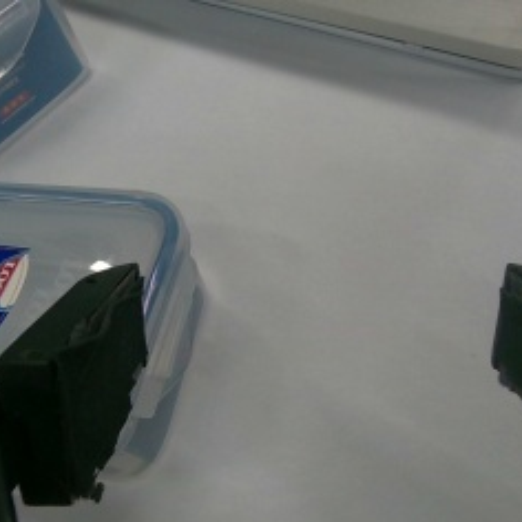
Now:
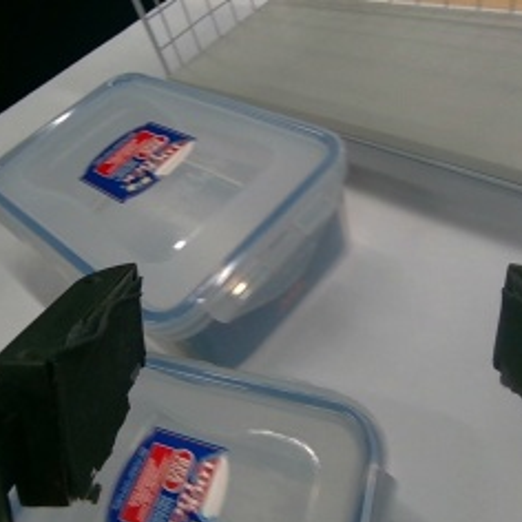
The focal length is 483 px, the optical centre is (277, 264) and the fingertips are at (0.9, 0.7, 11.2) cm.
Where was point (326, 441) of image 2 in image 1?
[127, 233]
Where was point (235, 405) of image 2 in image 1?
[39, 214]
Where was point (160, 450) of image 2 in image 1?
out of view
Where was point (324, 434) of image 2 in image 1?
[125, 226]
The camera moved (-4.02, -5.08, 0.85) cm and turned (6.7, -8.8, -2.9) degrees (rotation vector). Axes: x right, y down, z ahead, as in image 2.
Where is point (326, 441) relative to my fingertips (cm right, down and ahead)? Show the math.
In image 1: (127, 233)
Lens distortion: small
Without the rotation = (127, 233) rotated by (-6.7, 8.8, 2.9) degrees = (206, 284)
Disparity in y = 284 − 441 = -157 px
Pixels from centre = 284 − 264 = 20 px
Depth = (focal length × move down − pixels from centre × move ahead) ÷ disparity = (483 × (-5.08) − 20 × 0.85) ÷ (-157) = (-2453.64 − 17) ÷ (-157) = -2470.64 ÷ (-157) = 15.7 cm
Right of the camera = (x − centre x) × depth ÷ focal length = (326 − 277) × 15.7 ÷ 483 = 1.6 cm
Down from the camera = (y − centre y) × depth ÷ focal length = (441 − 264) × 15.7 ÷ 483 = 5.8 cm
Offset = (right, down, depth) − fingertips = (1.6, 5.8, 15.7) − (0.9, 0.7, 11.2) = (0.7, 5.1, 4.5) cm
If I closed now, would that point be between the fingertips? no
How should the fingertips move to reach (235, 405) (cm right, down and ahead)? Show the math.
In image 1: (39, 214)
Lens distortion: small
Without the rotation = (39, 214) rotated by (-6.7, 8.8, 2.9) degrees = (128, 263)
Disparity in y = 263 − 405 = -142 px
Pixels from centre = 263 − 264 = -1 px
Depth = (focal length × move down − pixels from centre × move ahead) ÷ disparity = (483 × (-5.08) − (-1) × 0.85) ÷ (-142) = (-2453.64 − (-0.85)) ÷ (-142) = -2452.79 ÷ (-142) = 17.3 cm
Right of the camera = (x − centre x) × depth ÷ focal length = (235 − 277) × 17.3 ÷ 483 = -1.5 cm
Down from the camera = (y − centre y) × depth ÷ focal length = (405 − 264) × 17.3 ÷ 483 = 5.1 cm
Offset = (right, down, depth) − fingertips = (-1.5, 5.1, 17.3) − (0.9, 0.7, 11.2) = (-2.4, 4.4, 6.1) cm
If I closed now, would that point be between the fingertips? no
